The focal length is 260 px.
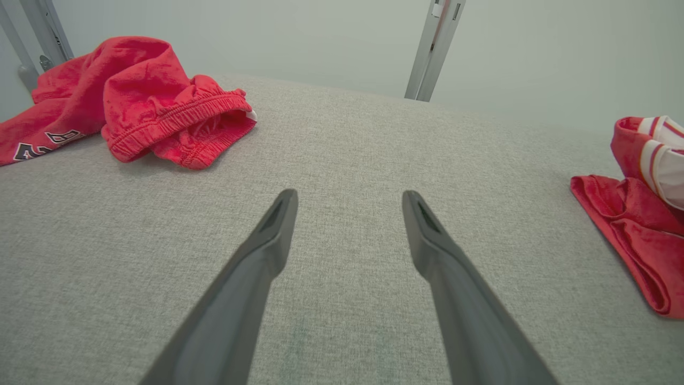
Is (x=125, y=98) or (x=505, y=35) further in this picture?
(x=505, y=35)

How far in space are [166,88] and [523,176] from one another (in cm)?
36.7

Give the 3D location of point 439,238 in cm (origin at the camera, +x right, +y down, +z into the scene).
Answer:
(3.0, 1.7, 8.1)

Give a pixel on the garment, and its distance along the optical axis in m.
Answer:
[630, 214], 0.222 m

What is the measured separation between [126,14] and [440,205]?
89.2cm

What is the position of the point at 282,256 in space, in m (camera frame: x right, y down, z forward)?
(-0.019, 0.024, 0.085)

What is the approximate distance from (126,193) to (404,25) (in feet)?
2.18

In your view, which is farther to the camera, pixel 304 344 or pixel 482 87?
pixel 482 87

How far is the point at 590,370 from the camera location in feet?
0.51

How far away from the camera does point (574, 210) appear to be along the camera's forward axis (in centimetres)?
25.2

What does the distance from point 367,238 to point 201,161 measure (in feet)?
0.51

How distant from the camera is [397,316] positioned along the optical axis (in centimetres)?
16.6

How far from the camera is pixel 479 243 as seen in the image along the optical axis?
210 millimetres

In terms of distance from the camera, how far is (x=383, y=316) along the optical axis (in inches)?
6.48

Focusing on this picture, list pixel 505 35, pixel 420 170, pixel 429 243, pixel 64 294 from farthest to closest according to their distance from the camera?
pixel 505 35
pixel 420 170
pixel 64 294
pixel 429 243

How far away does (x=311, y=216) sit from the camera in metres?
0.21

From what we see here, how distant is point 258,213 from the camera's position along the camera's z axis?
0.673 ft

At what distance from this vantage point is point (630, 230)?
8.40 inches
